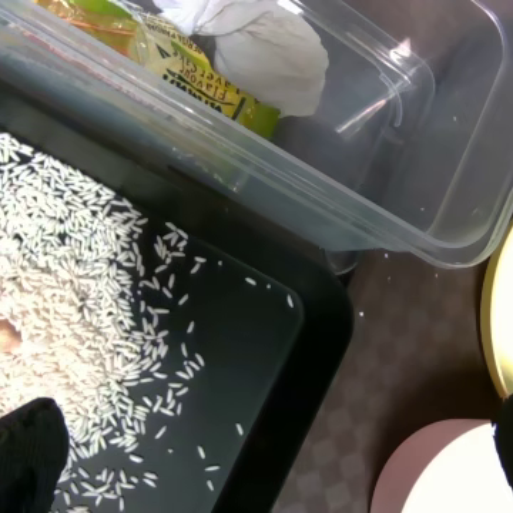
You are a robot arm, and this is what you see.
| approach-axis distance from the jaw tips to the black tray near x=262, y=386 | 11.1cm. |
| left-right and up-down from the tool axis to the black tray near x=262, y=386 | 0.7cm to the left and 9.0cm down. |
